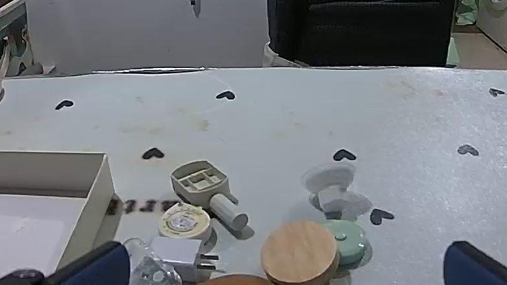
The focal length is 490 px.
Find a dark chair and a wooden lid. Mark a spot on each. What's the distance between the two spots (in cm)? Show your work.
Dark chair: at (359, 25), depth: about 91.2 cm
Wooden lid: at (300, 255), depth: about 40.6 cm
Offset in the image plane: about 32.6 cm
Depth offset = 91.2 - 40.6 = 50.6 cm
Distance = sqrt(offset in the image plane^2 + depth offset^2) = sqrt(32.6^2 + 50.6^2) = 60.2 cm
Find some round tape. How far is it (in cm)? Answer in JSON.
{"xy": [186, 222], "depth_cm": 45.1}
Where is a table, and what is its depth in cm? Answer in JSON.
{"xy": [411, 116], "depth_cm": 66.0}
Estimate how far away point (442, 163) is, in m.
0.56
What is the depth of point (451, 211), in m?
0.48
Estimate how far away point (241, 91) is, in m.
0.72
